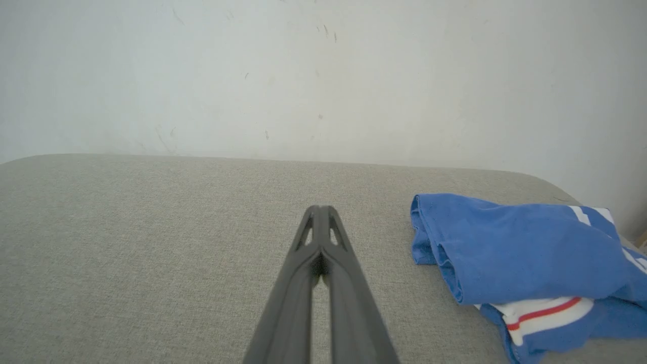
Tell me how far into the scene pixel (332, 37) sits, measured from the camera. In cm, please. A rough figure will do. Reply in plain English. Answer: About 46 cm from the camera.
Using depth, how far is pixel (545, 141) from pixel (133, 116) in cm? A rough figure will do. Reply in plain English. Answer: Roughly 95 cm in a straight line.
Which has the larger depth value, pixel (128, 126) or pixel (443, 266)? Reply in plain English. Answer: Pixel (128, 126), it's more distant.
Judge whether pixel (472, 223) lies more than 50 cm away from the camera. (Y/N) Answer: N
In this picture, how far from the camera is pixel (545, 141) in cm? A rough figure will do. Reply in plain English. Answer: 54 cm or so.
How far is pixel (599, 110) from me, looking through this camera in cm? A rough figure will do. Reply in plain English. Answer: It's roughly 49 cm from the lens.
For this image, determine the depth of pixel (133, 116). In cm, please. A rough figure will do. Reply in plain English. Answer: I'd say 58 cm.
